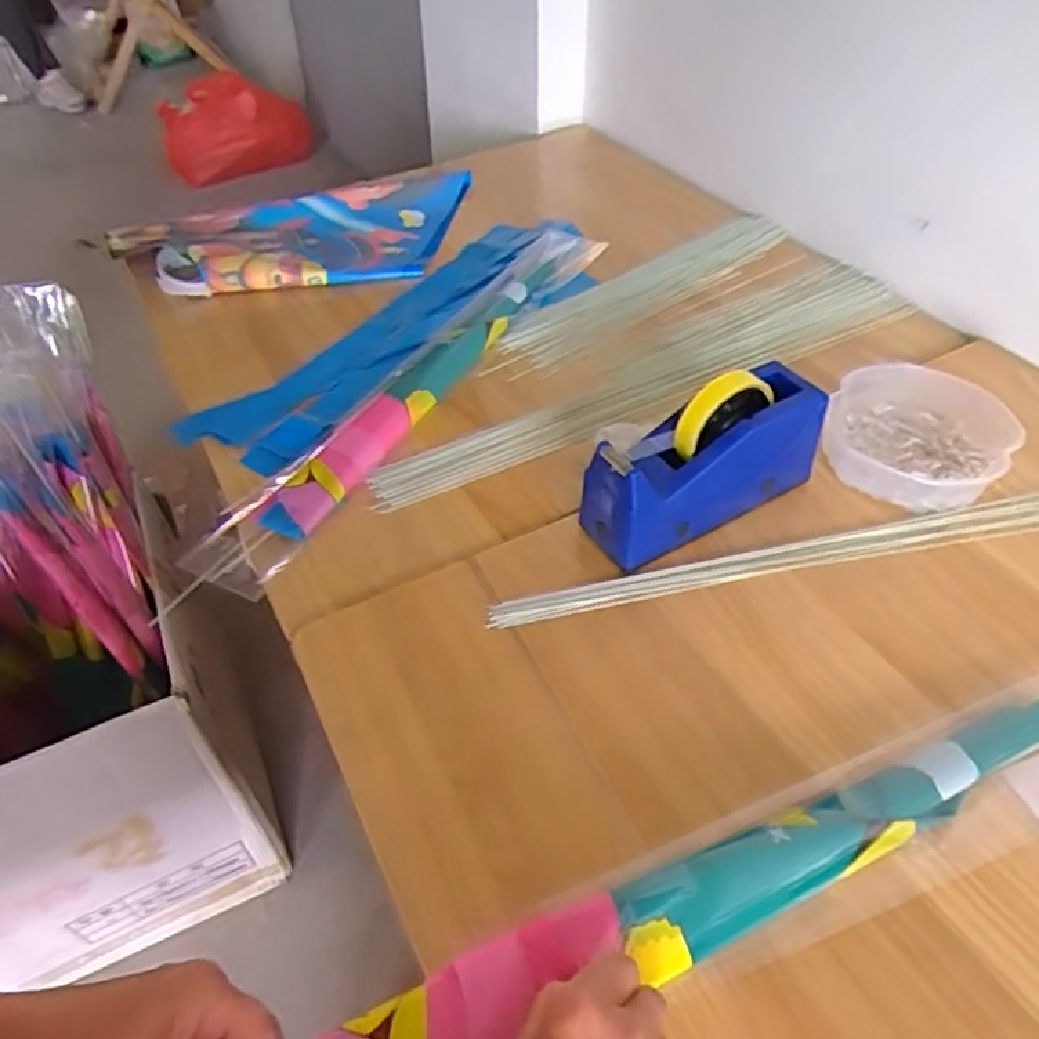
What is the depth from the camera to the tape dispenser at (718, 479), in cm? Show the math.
Edge pixels: (579, 523), (826, 396)
True size across the line of sight: about 22.4 cm
Apparent size = sqrt((826 - 579)^2 + (523 - 396)^2) = 278 px
Focal length: about 780 px
Depth = focal length * true size / apparent size = 780 * 22.4 / 278 = 62.8 cm
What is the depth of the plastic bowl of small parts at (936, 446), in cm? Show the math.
Edge pixels: (821, 437), (1025, 437)
True size across the line of sight: about 18.1 cm
Apparent size = 1025 - 821 = 204 px
Depth = focal length * true size / apparent size = 780 * 18.1 / 204 = 69.2 cm
